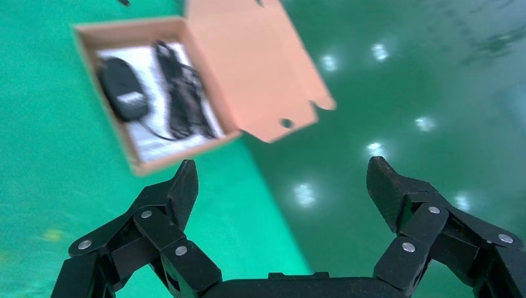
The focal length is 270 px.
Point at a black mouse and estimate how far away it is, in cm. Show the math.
Location: (126, 96)
Edges: (107, 59), (138, 120)
Size in the image = √((138 - 107)² + (120 - 59)²) = 68 px
Real size ≈ 10.8 cm
Depth = focal length × real size / size in the image = 270 × 10.8 / 68 = 42.9 cm
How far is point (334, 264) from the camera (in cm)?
54.0
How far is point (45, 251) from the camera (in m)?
0.342
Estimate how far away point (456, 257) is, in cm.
9.6
